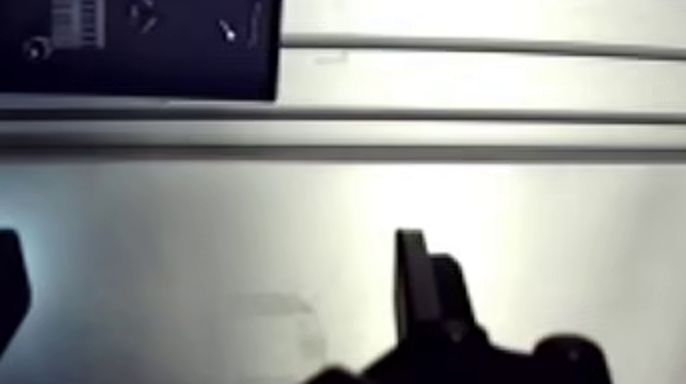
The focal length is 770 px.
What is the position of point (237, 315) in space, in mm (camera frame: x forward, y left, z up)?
(572, 80, -93)

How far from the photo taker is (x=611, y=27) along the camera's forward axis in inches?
19.72

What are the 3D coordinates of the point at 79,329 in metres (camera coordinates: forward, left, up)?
(0.571, 0.206, -0.109)

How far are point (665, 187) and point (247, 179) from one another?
31.0cm

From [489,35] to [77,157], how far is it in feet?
0.96

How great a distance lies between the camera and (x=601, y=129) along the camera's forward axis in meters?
0.54

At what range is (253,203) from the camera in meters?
0.53

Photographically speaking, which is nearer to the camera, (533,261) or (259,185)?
(259,185)

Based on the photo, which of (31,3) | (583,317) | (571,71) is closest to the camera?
(31,3)

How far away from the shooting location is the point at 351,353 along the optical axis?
0.59m

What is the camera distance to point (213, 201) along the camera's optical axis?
529 millimetres

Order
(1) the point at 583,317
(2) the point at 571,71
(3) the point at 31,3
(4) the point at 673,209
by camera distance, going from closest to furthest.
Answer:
(3) the point at 31,3 < (2) the point at 571,71 < (4) the point at 673,209 < (1) the point at 583,317

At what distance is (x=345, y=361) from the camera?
1.967ft

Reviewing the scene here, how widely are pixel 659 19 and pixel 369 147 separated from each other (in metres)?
0.23

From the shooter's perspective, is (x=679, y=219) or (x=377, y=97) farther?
(x=679, y=219)

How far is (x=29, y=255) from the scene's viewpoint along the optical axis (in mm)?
539

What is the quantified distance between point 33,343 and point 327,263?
24.9 centimetres

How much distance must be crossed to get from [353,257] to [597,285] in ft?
0.64

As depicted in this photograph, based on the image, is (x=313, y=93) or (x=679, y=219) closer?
(x=313, y=93)

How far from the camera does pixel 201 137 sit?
520 mm

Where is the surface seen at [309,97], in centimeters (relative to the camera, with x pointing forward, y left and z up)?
(51.1, 2.3, 6.3)

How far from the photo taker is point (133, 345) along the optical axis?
22.83 inches

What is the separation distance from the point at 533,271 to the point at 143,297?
0.968 ft
